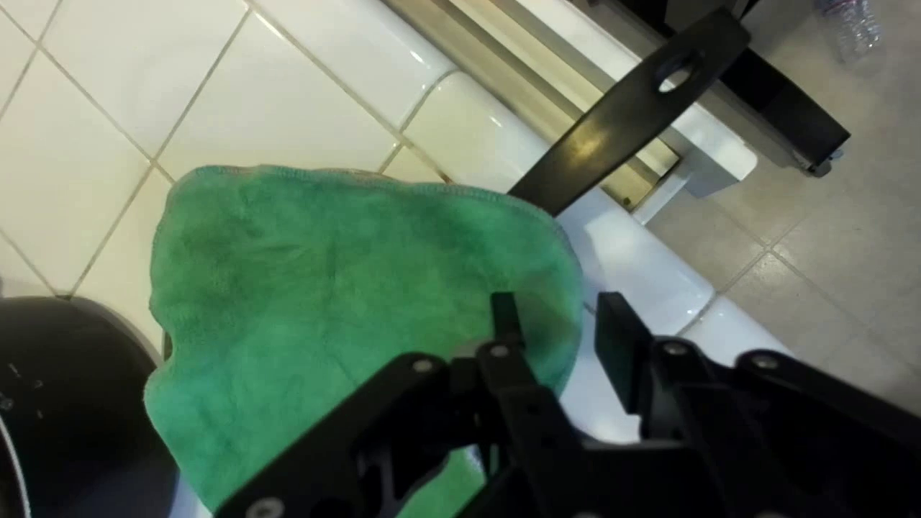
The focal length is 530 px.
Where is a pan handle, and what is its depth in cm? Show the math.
Pixel: (634, 112)
Edges: (608, 91), (652, 139)
Apparent size = sqrt((652 - 608)^2 + (139 - 91)^2) = 65 px
Actual size ≈ 2.2 cm
Distance from the camera = focal length * actual size / apparent size = 530 * 2.2 / 65 = 17.9 cm
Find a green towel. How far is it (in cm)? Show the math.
Pixel: (327, 270)
Edges: (173, 350), (553, 220)
Apparent size = sqrt((553 - 173)^2 + (350 - 220)^2) = 402 px
Actual size ≈ 14.5 cm
Distance from the camera = focal length * actual size / apparent size = 530 * 14.5 / 402 = 19.1 cm
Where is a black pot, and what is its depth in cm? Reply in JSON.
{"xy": [88, 466], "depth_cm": 25.0}
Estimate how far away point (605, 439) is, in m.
0.236
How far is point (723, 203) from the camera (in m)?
1.087
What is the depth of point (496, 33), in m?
0.342
